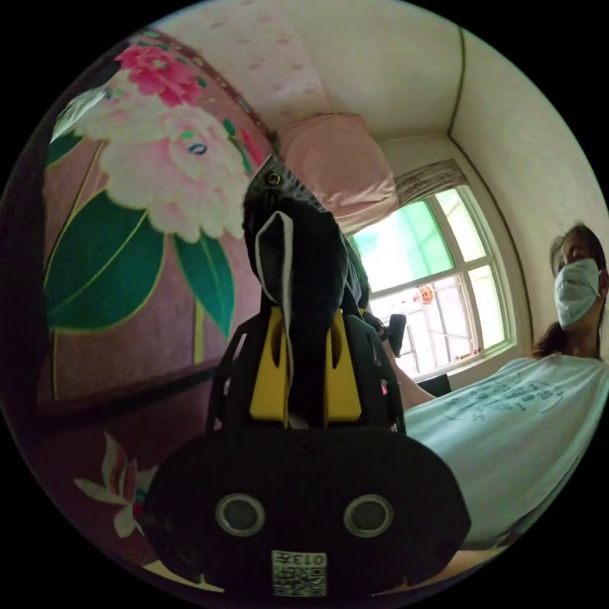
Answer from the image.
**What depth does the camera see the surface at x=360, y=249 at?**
174.0 centimetres

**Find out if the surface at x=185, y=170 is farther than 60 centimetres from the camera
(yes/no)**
No

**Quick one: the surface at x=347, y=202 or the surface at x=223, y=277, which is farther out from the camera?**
The surface at x=347, y=202

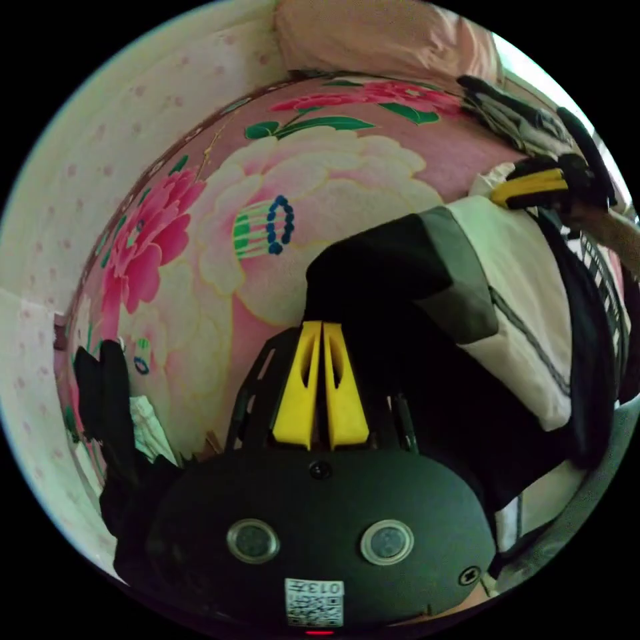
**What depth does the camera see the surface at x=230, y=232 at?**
23.0 centimetres

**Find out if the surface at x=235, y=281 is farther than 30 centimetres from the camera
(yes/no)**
No

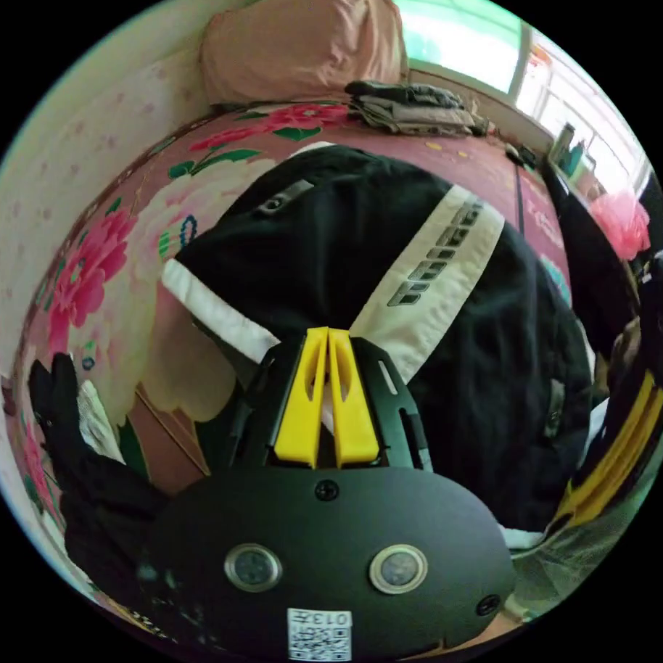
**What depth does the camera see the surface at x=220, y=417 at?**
18.7 centimetres

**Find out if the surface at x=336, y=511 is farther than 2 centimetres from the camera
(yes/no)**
Yes

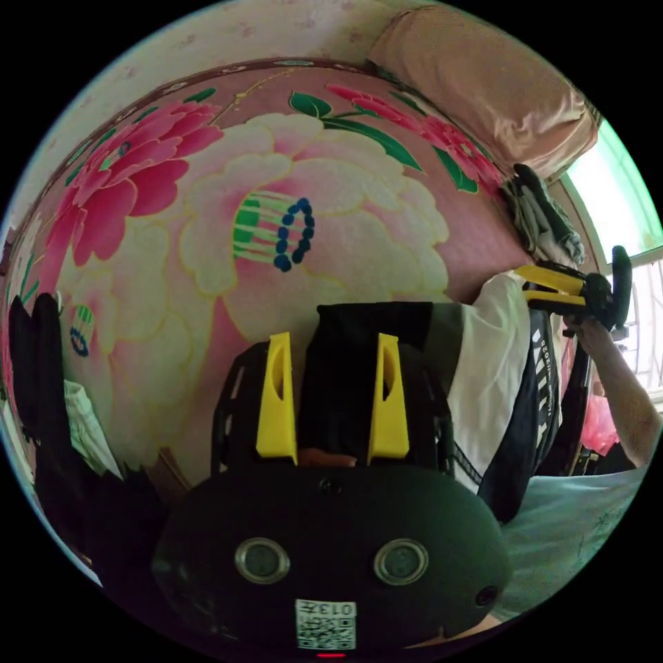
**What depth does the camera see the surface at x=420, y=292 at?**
22.2 centimetres

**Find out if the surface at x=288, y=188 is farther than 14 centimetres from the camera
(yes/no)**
Yes

